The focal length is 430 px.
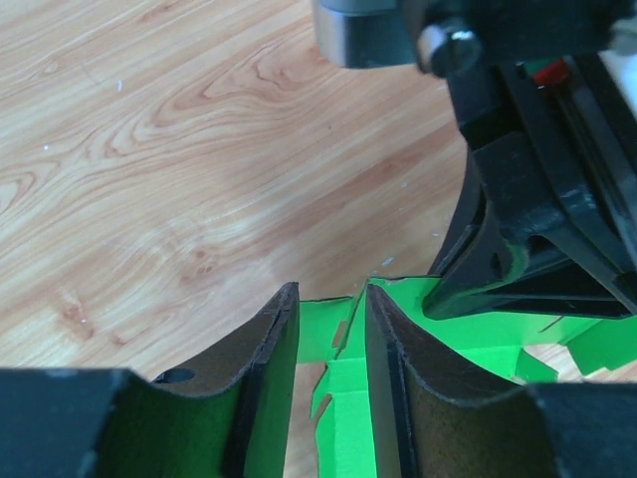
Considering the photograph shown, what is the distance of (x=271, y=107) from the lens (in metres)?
0.298

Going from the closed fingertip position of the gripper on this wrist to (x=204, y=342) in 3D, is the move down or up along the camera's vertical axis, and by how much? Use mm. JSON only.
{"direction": "down", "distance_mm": 49}

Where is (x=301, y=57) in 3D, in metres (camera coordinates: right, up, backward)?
(-0.012, 0.127, -0.301)

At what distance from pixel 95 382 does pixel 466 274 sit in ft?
0.421

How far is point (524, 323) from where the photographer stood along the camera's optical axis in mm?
228

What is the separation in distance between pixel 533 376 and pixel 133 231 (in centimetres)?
27.4

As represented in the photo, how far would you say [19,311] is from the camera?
28.8 centimetres

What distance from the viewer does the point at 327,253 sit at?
0.955ft

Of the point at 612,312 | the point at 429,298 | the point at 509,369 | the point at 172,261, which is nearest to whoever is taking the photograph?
the point at 612,312

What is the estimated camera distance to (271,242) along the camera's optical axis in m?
0.292

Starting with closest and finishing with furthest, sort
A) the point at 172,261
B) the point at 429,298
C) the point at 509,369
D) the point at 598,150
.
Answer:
the point at 598,150 < the point at 429,298 < the point at 509,369 < the point at 172,261

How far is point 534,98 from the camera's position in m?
0.084

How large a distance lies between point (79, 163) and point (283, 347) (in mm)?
261

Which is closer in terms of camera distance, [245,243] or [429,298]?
[429,298]

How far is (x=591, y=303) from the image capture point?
0.147m

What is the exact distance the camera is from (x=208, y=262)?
0.953 ft

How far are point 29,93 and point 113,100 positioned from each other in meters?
0.057

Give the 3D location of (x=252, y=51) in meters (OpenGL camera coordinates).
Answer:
(-0.046, 0.130, -0.301)

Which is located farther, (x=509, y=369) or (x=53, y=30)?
(x=53, y=30)

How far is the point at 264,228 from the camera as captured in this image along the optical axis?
0.292 metres

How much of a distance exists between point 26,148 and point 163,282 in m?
0.130

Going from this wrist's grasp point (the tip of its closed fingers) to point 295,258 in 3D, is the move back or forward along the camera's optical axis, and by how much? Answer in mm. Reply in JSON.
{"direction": "forward", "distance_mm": 142}

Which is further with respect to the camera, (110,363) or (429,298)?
(110,363)

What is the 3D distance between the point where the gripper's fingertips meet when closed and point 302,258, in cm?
14.3

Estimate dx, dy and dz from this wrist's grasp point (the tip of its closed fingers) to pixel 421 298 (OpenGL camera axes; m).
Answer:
(0.039, -0.006, -0.030)

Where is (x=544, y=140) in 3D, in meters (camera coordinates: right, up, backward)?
(0.044, 0.019, -0.081)

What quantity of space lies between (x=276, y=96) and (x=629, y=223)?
25.8cm
